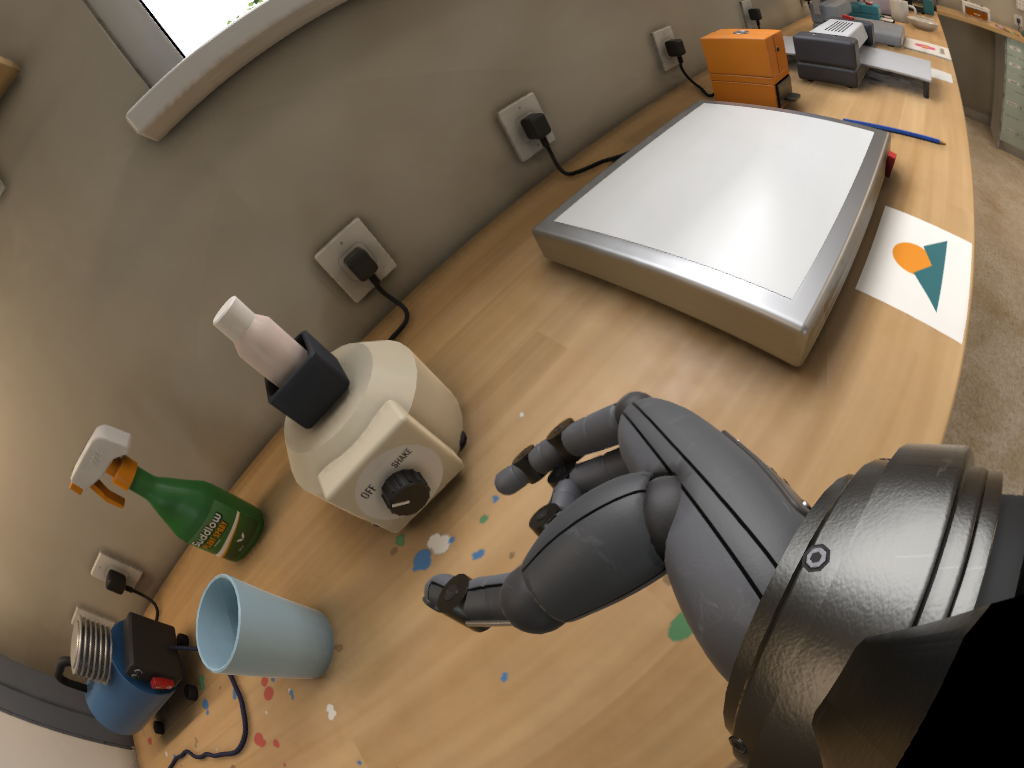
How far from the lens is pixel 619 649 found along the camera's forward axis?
0.187 m

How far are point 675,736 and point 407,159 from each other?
580mm

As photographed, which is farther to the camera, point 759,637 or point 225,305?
point 225,305

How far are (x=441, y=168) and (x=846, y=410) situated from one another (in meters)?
0.494

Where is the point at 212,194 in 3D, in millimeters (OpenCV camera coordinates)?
(-318, -201, 309)

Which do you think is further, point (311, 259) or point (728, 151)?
point (311, 259)

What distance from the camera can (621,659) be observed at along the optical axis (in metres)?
0.183

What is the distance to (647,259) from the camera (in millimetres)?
287

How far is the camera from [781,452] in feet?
0.680

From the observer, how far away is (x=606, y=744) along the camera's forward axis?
155mm

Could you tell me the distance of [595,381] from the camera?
302 millimetres

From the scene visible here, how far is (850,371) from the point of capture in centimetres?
20.7

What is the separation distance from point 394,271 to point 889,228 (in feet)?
1.850

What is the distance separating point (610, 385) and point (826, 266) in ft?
0.609

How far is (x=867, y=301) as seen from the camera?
0.731ft

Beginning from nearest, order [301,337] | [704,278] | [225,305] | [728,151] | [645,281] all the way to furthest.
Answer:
[225,305] → [704,278] → [301,337] → [645,281] → [728,151]

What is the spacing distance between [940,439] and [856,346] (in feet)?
0.305

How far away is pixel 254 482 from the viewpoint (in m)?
0.440

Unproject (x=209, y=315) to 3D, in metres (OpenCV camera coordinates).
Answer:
(-0.347, -0.079, 0.365)

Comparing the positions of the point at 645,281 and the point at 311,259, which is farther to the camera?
the point at 311,259

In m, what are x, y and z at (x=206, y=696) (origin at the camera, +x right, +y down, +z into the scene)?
(-0.361, 0.370, 0.271)

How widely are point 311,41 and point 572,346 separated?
435 mm

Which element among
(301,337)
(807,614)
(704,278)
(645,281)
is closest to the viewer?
(807,614)
